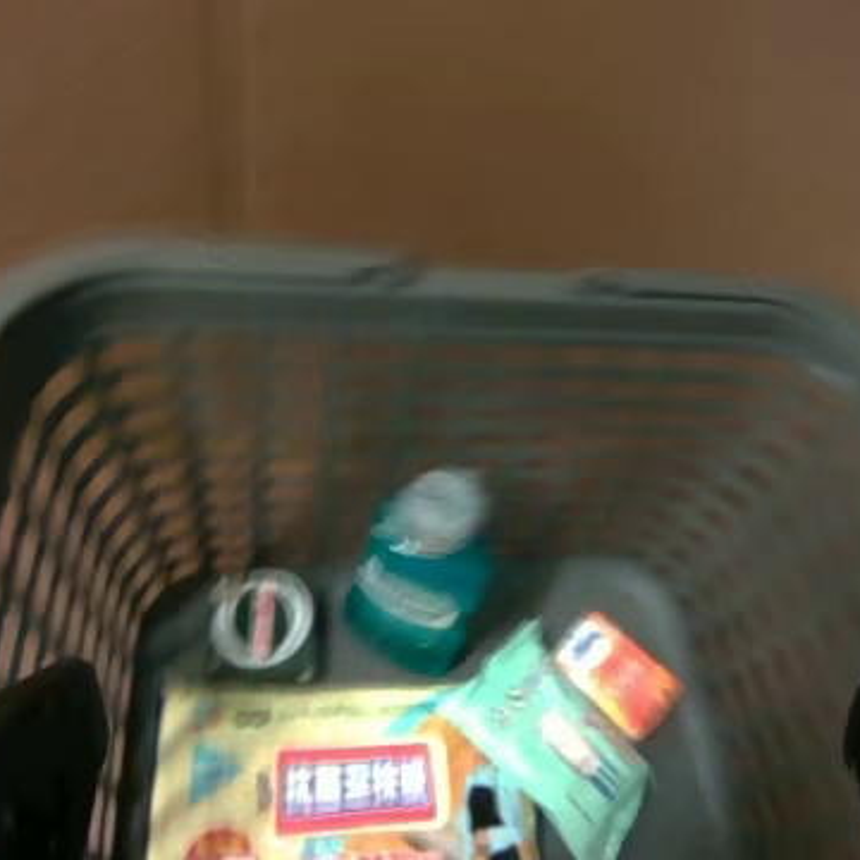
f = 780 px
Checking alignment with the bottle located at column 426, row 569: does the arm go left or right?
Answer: Left, judging by the image.
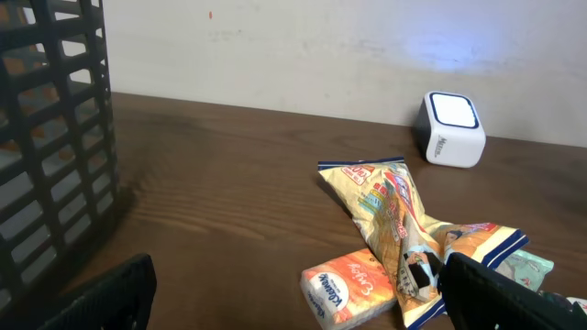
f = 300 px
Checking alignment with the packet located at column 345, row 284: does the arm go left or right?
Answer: Right, judging by the image.
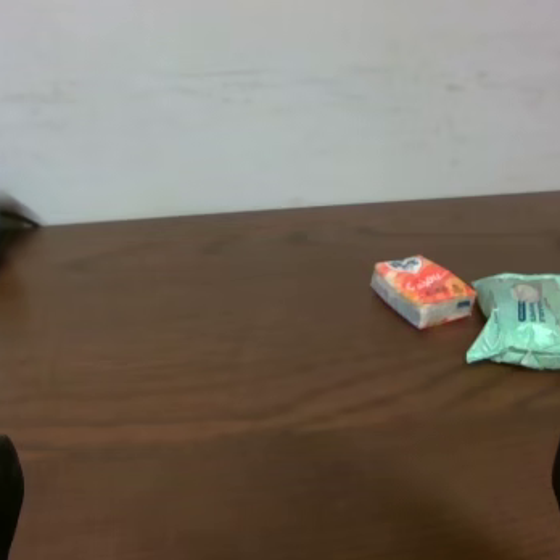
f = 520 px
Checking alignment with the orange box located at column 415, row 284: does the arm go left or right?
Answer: Right, judging by the image.
